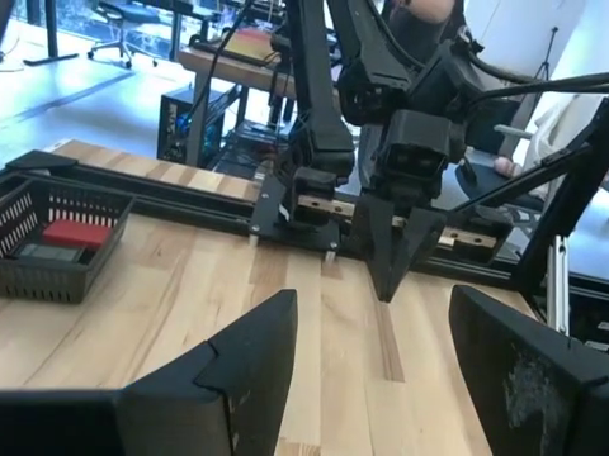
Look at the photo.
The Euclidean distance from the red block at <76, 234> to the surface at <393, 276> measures 14.4 in.
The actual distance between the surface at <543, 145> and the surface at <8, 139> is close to 119.5 in.
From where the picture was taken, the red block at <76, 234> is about 18.8 in away.
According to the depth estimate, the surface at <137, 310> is 16.4 in from the camera.
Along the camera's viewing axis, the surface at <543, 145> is 83.7 in out.
